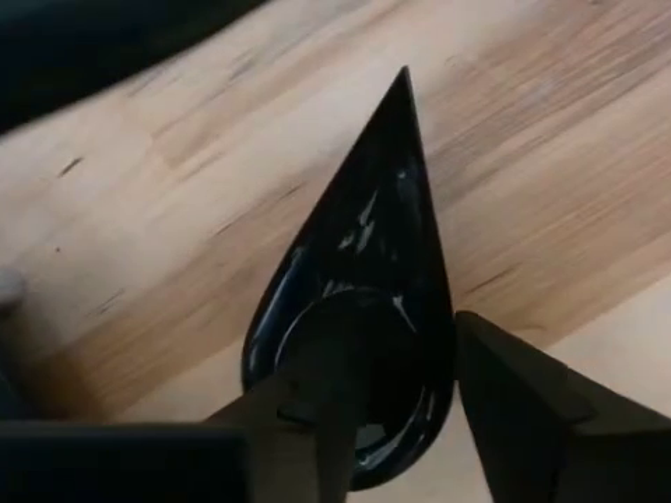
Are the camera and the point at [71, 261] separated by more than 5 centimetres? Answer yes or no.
Yes
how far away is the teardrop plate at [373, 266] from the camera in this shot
10.4 centimetres
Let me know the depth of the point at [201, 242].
12.8 centimetres
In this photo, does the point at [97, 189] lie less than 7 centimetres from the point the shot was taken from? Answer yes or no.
No
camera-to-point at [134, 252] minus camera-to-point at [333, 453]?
6.0 centimetres
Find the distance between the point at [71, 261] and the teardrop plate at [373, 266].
8.7 centimetres
